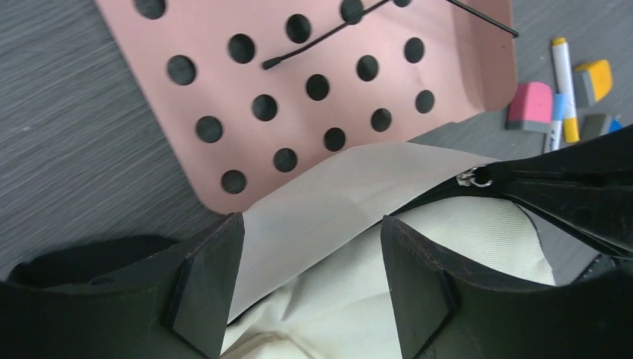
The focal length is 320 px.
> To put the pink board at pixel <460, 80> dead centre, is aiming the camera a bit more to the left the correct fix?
No
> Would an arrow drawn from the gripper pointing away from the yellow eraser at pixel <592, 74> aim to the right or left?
Left
